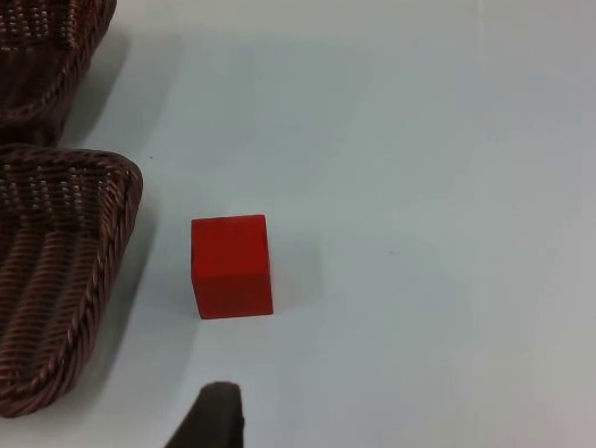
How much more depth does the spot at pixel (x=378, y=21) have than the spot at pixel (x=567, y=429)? 28.3 centimetres
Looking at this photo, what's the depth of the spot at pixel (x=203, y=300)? 44.7 centimetres
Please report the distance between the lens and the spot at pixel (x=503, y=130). 58.0 centimetres
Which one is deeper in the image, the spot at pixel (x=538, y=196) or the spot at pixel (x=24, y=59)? the spot at pixel (x=24, y=59)
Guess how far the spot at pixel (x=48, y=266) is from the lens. 47.9 centimetres
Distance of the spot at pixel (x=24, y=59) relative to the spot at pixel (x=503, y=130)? 43.0 centimetres
